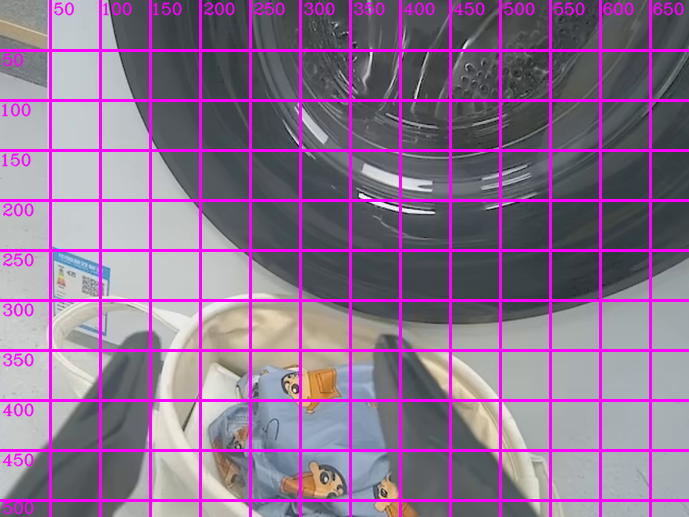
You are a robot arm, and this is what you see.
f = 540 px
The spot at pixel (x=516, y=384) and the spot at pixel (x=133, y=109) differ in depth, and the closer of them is the spot at pixel (x=133, y=109).
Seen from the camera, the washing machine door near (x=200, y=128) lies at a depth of 0.41m.
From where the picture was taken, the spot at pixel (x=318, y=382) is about 0.47m away.
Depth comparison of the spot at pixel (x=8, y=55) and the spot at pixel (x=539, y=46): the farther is the spot at pixel (x=8, y=55).
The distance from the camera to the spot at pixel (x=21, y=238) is 0.76m.
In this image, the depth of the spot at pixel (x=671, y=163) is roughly 0.40m.
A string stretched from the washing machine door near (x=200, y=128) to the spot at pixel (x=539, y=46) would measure 0.26m.
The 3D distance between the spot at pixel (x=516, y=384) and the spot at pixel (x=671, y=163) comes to 0.27m.
